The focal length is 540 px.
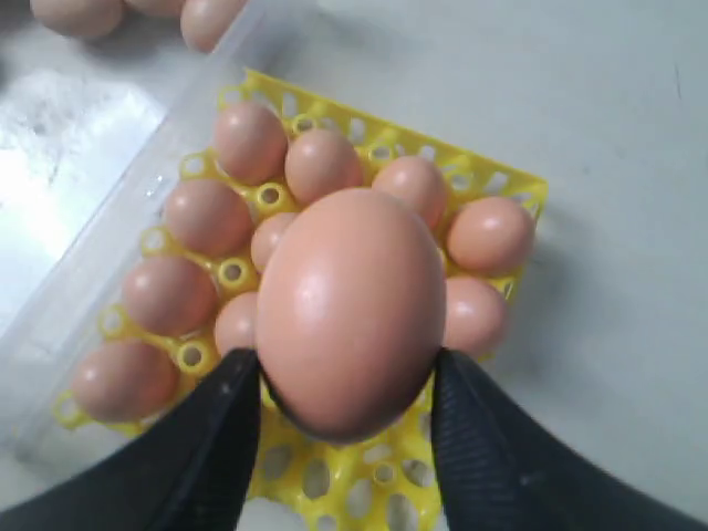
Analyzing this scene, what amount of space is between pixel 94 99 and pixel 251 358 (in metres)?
0.32

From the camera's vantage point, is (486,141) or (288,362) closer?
(288,362)

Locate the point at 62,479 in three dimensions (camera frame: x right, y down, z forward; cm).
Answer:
(-16.5, 13.5, 31.3)

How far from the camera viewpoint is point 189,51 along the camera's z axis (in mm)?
381

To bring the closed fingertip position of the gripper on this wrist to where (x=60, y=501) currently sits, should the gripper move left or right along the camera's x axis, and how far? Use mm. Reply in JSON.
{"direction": "left", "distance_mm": 34}

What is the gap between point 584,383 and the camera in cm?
32.8

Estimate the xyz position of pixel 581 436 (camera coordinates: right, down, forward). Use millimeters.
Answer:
(133, 113, 321)

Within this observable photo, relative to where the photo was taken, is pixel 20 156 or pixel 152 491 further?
pixel 20 156

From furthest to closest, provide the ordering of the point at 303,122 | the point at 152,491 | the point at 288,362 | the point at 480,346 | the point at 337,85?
the point at 337,85 > the point at 303,122 > the point at 480,346 > the point at 288,362 > the point at 152,491

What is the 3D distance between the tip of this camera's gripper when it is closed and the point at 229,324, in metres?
0.15

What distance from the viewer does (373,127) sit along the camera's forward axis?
0.33 m

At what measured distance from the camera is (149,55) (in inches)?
14.95

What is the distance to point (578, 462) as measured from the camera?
0.07m

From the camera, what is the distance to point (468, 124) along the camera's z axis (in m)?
0.37

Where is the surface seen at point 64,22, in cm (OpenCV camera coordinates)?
(-18.0, -13.7, 34.3)

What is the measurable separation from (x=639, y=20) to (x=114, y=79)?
37.3cm

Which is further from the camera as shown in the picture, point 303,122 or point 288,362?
point 303,122

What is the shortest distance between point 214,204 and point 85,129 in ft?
0.46

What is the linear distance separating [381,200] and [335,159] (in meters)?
0.17

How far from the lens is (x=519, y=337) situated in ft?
1.09

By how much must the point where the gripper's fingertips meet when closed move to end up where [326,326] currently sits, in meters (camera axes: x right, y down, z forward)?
(-0.004, -0.016, -0.018)

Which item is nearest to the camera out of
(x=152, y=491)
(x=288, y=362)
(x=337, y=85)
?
(x=152, y=491)

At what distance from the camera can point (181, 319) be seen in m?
0.28

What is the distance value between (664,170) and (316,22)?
10.16 inches

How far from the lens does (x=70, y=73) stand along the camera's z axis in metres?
0.38

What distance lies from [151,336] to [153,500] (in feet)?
0.79

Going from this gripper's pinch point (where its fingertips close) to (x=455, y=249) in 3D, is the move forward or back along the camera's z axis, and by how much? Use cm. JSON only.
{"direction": "forward", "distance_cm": 17.1}
